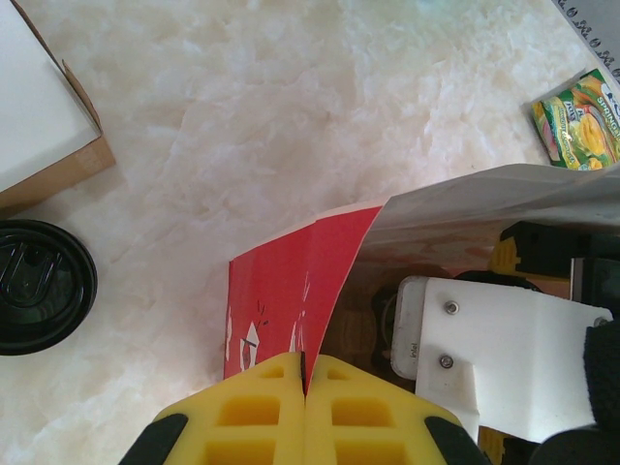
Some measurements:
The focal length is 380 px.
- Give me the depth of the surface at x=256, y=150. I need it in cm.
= 34.8
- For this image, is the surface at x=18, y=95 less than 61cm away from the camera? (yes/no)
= Yes.
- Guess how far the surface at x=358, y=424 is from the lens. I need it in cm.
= 7.3
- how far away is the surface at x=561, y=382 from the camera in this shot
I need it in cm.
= 13.1
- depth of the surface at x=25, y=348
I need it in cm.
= 25.0
